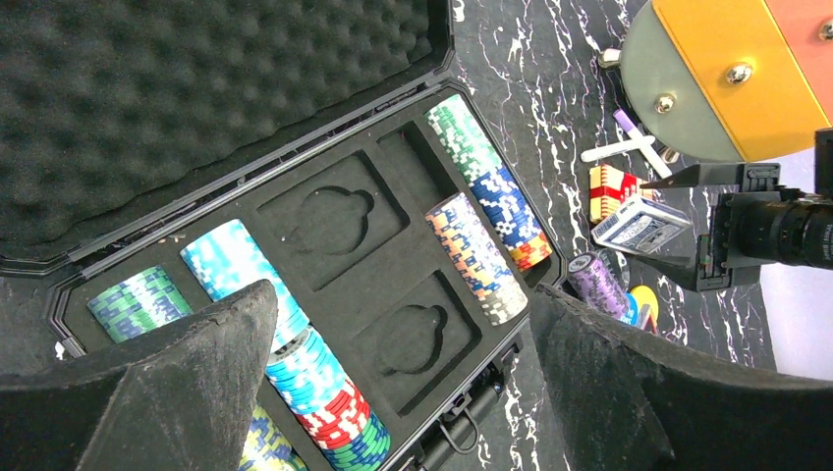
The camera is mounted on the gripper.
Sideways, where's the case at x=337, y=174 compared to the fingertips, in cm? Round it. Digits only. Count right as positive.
-5
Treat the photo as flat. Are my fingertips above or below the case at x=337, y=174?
below
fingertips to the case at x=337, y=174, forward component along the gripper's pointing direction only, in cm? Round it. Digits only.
15
